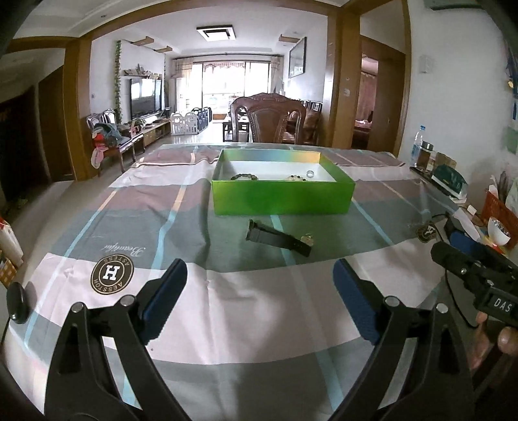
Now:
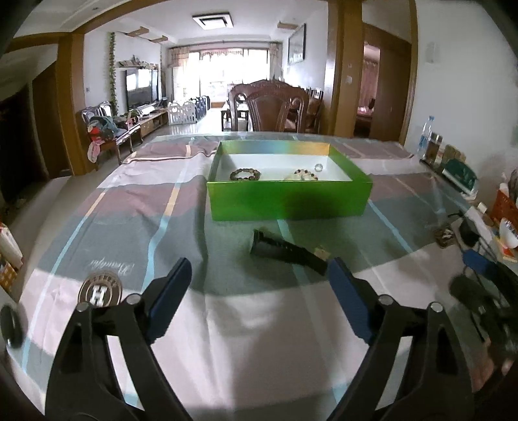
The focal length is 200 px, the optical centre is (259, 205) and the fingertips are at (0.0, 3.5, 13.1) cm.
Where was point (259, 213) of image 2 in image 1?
[255, 209]
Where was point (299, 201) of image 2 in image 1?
[290, 200]
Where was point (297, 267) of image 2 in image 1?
[285, 250]
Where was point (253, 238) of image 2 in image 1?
[248, 227]
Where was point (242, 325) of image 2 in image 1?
[237, 294]
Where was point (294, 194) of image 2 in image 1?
[286, 194]
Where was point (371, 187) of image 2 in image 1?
[353, 187]
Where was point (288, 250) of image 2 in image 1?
[278, 238]
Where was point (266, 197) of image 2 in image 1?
[262, 196]
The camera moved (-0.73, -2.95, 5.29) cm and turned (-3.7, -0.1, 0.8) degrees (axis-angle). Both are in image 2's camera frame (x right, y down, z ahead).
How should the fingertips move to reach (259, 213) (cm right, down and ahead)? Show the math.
Same point in image 1: (255, 209)
Lens distortion: small
Without the rotation = (255, 209) rotated by (3.7, 0.1, -0.8) degrees = (255, 196)
Shift in y = 196 - 213 = -17 px
Pixels from centre = 196 - 205 = -9 px
Depth = (focal length * move down - pixels from centre * move ahead) / shift = (200 * (-2.95) - (-9) * 5.29) / (-17) = (-590 - (-47.61)) / (-17) = -542.39 / (-17) = 31.9 cm
Right of the camera = (x - centre x) * depth / focal length = (259 - 259) * 31.9 / 200 = 0.0 cm
Down from the camera = (y - centre y) * depth / focal length = (213 - 205) * 31.9 / 200 = 1.3 cm
From the fingertips = (right, down, depth) - fingertips = (0.0, 1.3, 31.9) - (0.0, 3.5, 13.1) = (0.0, -2.2, 18.8) cm
Is that point where the fingertips would close? no
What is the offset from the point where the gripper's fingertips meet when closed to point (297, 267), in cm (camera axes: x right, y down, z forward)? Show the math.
Same point in image 1: (285, 250)
Lens distortion: small
Without the rotation = (285, 250) rotated by (3.7, 0.1, -0.8) degrees = (286, 236)
Shift in y = 236 - 267 = -31 px
Pixels from centre = 236 - 205 = 31 px
Depth = (focal length * move down - pixels from centre * move ahead) / shift = (200 * (-2.95) - 31 * 5.29) / (-31) = (-590 - 163.99) / (-31) = -753.99 / (-31) = 24.3 cm
Right of the camera ~ 4.9 cm
Down from the camera ~ 7.9 cm
From the fingertips = (right, down, depth) - fingertips = (4.9, 7.9, 24.3) - (0.0, 3.5, 13.1) = (4.9, 4.4, 11.2) cm
Is that point where the fingertips would close? no
